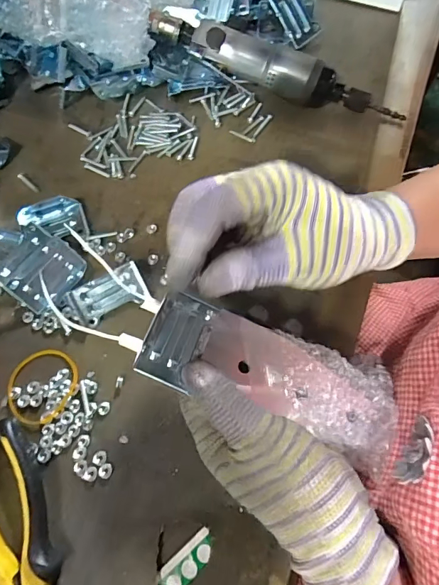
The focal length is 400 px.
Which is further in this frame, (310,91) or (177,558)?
(310,91)

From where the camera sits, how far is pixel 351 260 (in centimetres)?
24.6

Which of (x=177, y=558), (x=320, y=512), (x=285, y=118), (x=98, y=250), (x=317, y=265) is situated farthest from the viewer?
(x=285, y=118)

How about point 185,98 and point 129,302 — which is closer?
point 129,302

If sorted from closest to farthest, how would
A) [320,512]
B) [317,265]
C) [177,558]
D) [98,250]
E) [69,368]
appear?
[320,512]
[317,265]
[177,558]
[69,368]
[98,250]

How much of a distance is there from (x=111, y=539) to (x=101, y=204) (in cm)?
26.6

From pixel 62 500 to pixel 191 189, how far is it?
229mm

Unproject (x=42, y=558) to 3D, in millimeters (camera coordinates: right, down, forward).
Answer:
(-110, 165, 259)

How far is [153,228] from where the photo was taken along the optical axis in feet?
1.159

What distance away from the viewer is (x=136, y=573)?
0.271m

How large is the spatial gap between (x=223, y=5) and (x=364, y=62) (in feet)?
0.528

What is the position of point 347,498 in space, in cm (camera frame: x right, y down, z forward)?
(6.5, 10.4, 21.8)

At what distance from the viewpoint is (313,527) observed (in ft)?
0.693

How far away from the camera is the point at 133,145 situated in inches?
15.27

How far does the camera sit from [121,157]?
15.00 inches

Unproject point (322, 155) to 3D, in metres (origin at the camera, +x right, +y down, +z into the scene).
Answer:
(0.096, -0.129, 0.377)

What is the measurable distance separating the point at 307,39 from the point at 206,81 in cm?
12.7

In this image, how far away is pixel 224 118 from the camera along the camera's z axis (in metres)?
0.396

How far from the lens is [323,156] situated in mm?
378

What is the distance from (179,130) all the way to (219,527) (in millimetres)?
334

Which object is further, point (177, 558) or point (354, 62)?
point (354, 62)

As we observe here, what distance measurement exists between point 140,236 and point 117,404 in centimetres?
14.3

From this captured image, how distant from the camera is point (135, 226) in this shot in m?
0.359
